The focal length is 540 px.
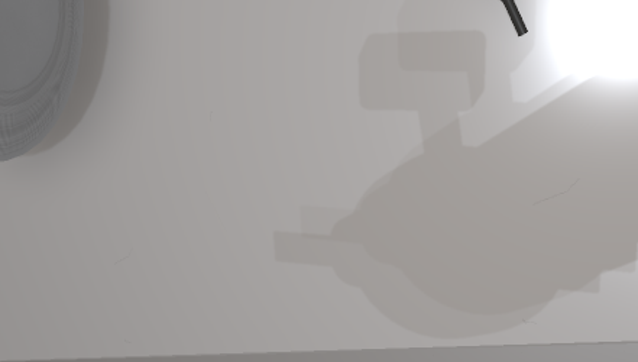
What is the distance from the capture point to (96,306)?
0.345 meters

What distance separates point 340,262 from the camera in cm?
26.3

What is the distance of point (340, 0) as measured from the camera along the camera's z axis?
0.240m

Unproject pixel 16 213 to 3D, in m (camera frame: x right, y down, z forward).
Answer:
(-0.200, 0.022, 0.362)

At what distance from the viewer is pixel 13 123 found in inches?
12.78

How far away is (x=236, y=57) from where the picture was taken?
268mm

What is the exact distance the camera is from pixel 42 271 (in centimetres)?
36.2

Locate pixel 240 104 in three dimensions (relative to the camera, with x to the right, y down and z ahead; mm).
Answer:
(-38, -37, 271)

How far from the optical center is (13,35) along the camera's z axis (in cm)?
32.5

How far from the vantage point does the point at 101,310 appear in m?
0.344

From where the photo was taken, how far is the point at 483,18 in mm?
216
